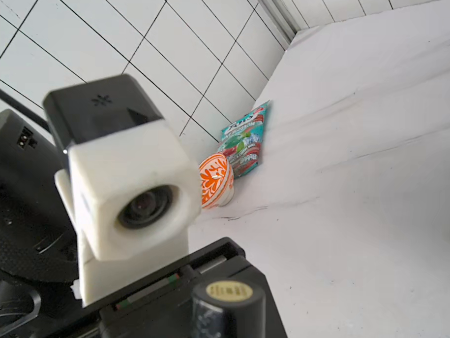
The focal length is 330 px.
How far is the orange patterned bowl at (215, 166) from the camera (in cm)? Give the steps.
Actual size ~ 10.8 cm
Opposite edges: (215, 153), (218, 205)
Size in pixels = sqrt((218 - 215)**2 + (205 - 153)**2) = 52 px
Depth = focal length * actual size / size in pixels = 330 * 10.8 / 52 = 68.5 cm
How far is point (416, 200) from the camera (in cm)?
40.2
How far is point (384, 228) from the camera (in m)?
0.41
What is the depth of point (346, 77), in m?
0.59
